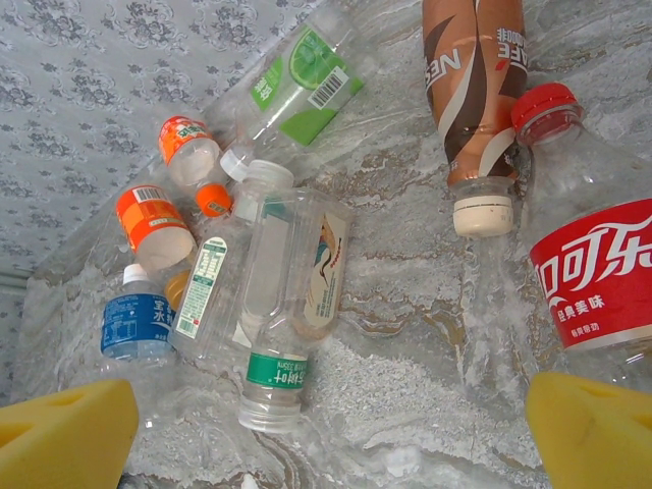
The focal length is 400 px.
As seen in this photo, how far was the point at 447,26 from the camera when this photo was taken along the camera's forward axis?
0.227 m

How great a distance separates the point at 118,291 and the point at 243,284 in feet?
1.007

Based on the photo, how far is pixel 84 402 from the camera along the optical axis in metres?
0.077

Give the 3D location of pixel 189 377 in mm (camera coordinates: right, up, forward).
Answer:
(-130, -125, 374)

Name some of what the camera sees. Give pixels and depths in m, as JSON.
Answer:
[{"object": "red-capped bottle", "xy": [586, 256], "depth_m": 0.155}, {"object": "green-labelled bottle", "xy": [307, 86], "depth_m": 0.307}]

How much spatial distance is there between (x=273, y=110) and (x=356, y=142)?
71mm

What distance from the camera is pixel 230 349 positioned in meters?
0.296

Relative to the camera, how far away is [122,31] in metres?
0.418

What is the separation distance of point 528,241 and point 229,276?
20.1 centimetres

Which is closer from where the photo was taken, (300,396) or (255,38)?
(300,396)

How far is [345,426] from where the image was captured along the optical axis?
26.5 centimetres

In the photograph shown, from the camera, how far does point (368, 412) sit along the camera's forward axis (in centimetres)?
25.8

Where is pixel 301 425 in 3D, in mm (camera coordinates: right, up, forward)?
(-19, -131, 287)

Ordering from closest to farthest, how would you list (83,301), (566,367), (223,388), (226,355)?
(566,367)
(226,355)
(223,388)
(83,301)

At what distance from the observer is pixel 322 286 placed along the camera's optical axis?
0.270 m

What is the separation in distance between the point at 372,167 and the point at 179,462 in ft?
1.011

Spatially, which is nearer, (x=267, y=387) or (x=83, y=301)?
(x=267, y=387)

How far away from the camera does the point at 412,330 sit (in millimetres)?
255
